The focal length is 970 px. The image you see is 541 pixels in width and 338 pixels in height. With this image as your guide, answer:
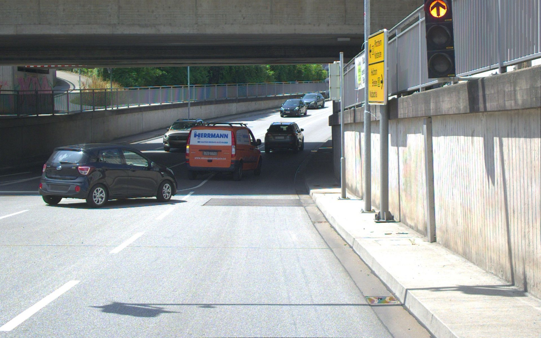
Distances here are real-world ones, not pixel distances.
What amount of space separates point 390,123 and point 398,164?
1.36 m

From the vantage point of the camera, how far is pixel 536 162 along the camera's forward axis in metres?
8.71

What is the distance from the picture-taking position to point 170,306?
9.23 meters

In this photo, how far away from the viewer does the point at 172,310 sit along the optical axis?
9.04 meters

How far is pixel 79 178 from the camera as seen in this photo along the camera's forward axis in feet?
72.6

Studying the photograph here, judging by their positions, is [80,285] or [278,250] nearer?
[80,285]

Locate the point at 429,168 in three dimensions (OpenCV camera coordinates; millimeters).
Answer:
(2418, 49, 14521)

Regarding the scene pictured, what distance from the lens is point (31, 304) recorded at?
9342 mm

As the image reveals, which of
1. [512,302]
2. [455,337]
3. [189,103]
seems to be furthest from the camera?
[189,103]

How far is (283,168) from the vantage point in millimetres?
39832

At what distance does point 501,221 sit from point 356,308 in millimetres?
2010

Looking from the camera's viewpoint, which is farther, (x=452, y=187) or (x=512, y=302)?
(x=452, y=187)

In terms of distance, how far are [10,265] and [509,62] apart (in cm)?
661

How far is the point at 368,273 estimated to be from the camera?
11.9 m

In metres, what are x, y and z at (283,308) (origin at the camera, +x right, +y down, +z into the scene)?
(0.14, 1.36, 9.24)

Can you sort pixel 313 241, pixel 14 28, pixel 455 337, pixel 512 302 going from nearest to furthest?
pixel 455 337 → pixel 512 302 → pixel 313 241 → pixel 14 28

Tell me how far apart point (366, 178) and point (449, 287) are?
14037 millimetres

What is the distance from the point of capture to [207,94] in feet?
254

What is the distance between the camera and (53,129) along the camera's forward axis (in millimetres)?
48230

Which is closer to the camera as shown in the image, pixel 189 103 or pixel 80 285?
pixel 80 285

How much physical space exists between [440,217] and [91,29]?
19.9 metres

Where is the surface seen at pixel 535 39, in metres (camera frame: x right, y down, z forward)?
(2.49, -1.17, 9.00)

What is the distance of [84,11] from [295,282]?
21624mm
